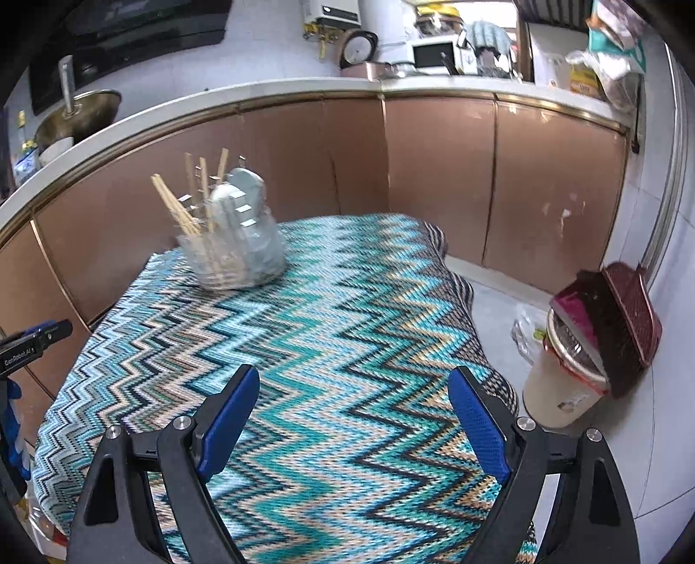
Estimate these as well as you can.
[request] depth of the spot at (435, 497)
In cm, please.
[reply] 13.3
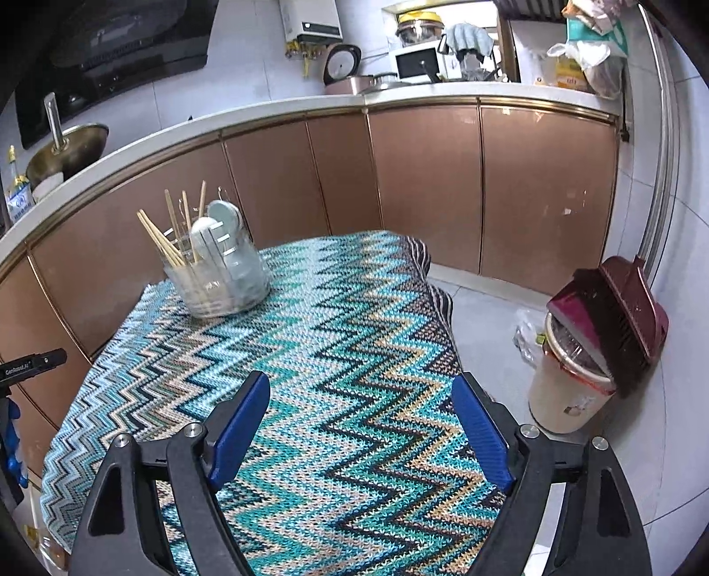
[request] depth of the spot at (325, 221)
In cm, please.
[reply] 91.5
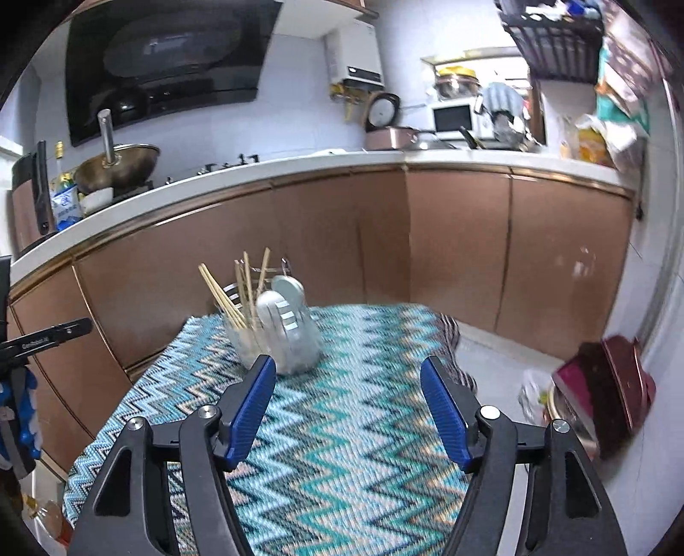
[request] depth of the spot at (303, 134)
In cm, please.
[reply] 122.5
